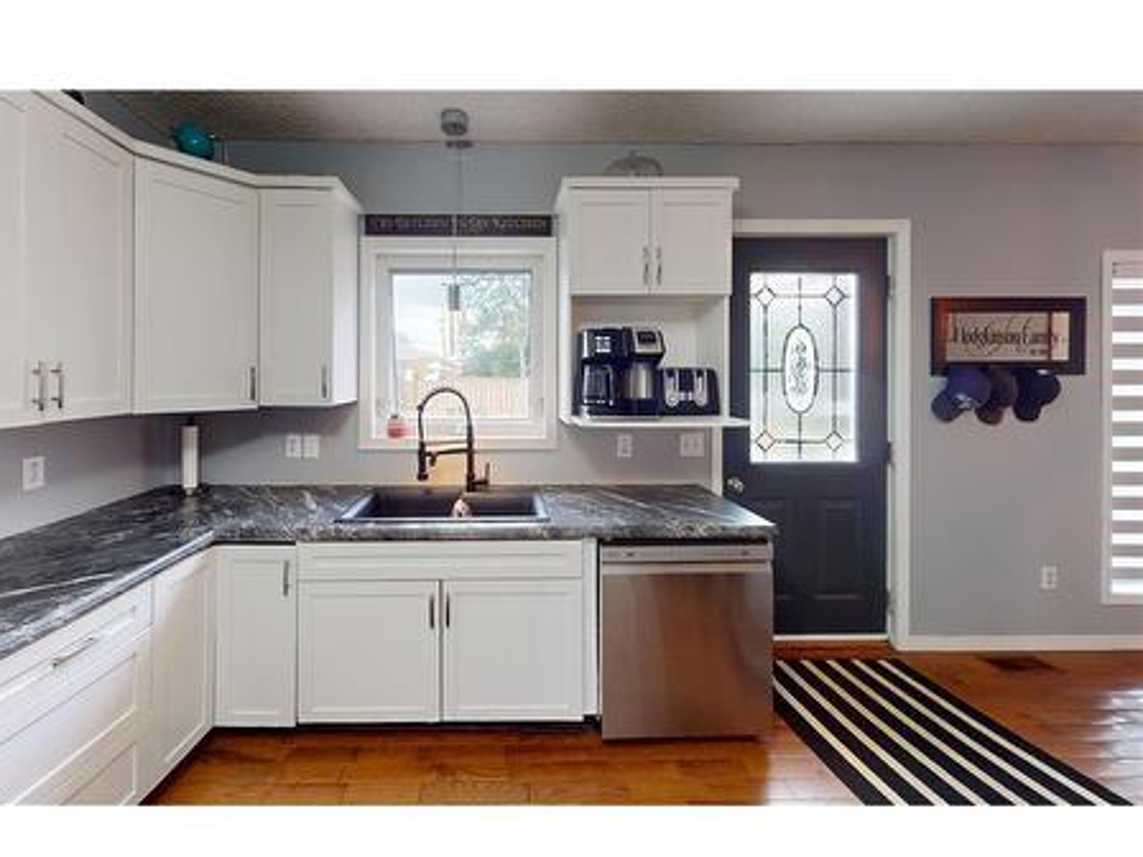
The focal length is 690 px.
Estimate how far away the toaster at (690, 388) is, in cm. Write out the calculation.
Edges: (661, 391), (719, 391)
True span ≈ 26.9 cm
Span in pixels = 719 − 661 = 58 px
Distance = focal length × true span ÷ span in pixels = 690 × 26.9 ÷ 58 = 320.0 cm
